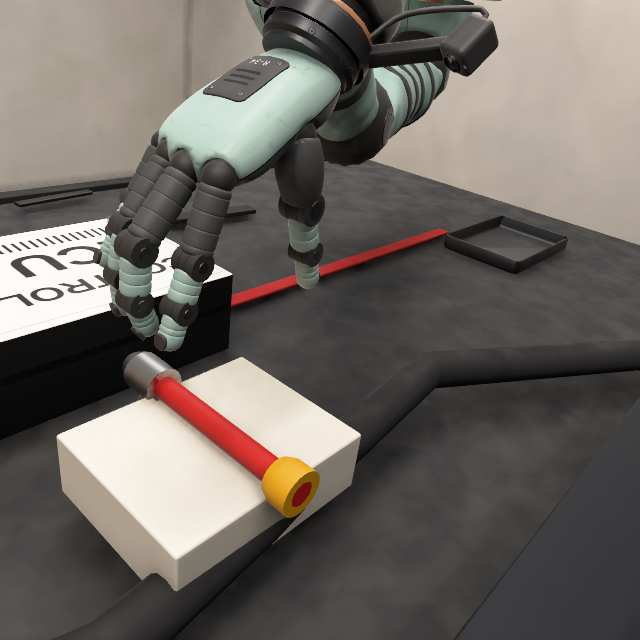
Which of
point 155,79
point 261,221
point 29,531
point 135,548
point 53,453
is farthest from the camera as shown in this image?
point 155,79

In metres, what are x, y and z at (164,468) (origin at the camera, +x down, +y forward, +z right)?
(0.092, 0.364, -0.097)

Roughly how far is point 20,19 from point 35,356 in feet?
10.951

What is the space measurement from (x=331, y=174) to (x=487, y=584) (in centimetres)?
109.6

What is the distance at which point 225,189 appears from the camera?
0.285m

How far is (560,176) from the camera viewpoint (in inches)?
98.34

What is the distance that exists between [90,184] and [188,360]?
1.963 feet

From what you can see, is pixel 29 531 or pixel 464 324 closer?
pixel 29 531

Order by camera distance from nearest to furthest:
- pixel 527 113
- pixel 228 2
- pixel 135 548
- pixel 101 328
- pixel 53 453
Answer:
pixel 135 548 → pixel 53 453 → pixel 101 328 → pixel 527 113 → pixel 228 2

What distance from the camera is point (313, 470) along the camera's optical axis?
1.157ft

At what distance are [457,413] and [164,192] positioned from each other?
1.305ft

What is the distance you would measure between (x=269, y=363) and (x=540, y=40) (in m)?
2.349

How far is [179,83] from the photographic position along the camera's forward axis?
153.88 inches

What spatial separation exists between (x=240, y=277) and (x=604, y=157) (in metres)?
2.094

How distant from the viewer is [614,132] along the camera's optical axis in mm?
2314

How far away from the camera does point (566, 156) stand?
2459 millimetres

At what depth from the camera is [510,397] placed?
62.2 cm

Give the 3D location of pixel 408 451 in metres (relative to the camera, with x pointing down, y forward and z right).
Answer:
(0.118, 0.523, 0.079)

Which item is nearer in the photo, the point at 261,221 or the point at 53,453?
the point at 53,453

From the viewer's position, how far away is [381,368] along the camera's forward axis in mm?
641

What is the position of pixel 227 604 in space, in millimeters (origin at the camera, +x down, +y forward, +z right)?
(180, 370, -59)

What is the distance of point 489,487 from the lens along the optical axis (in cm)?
49.5

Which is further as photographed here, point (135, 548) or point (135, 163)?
point (135, 163)
